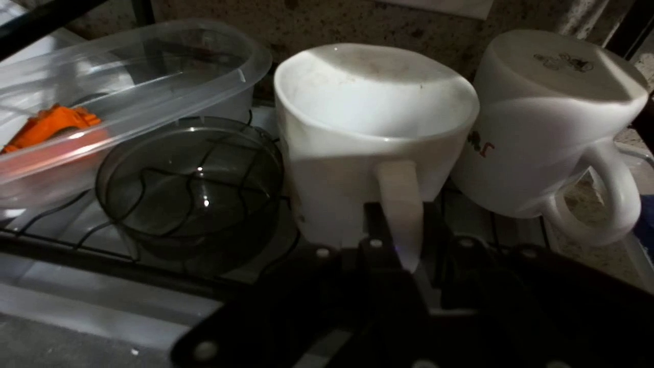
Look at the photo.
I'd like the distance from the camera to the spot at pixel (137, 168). ~246 mm
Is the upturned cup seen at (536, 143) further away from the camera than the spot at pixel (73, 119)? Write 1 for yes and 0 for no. 0
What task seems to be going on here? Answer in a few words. Handling a mug on a dish rack
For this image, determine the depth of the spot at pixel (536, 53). ~238 mm
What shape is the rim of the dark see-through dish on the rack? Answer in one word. Round
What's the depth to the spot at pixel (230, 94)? ~255 mm
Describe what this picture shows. A black gripper is at the handle of a white mug on a wire dish rack, with another white mug on the right and a dark glass dish and a clear plastic container on the left.
